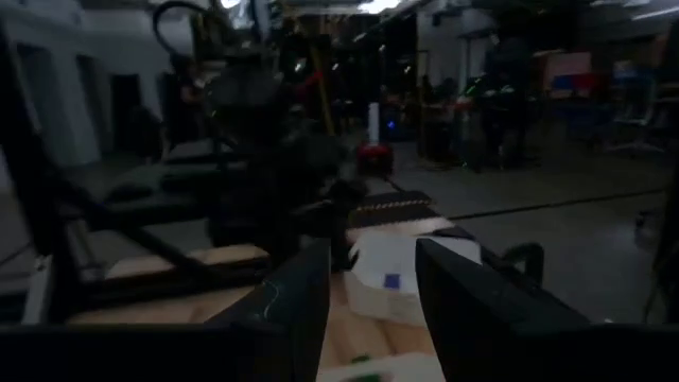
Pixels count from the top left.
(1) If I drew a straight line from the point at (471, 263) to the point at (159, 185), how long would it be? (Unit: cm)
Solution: 109.3 cm
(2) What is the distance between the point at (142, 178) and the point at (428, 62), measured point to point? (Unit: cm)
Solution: 482.9 cm
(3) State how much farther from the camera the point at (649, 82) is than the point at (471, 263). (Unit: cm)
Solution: 414.5 cm
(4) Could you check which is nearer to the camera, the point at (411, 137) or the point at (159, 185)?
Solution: The point at (159, 185)
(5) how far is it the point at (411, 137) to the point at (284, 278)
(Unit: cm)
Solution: 542.0 cm
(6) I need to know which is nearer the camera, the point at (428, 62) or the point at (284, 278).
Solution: The point at (284, 278)
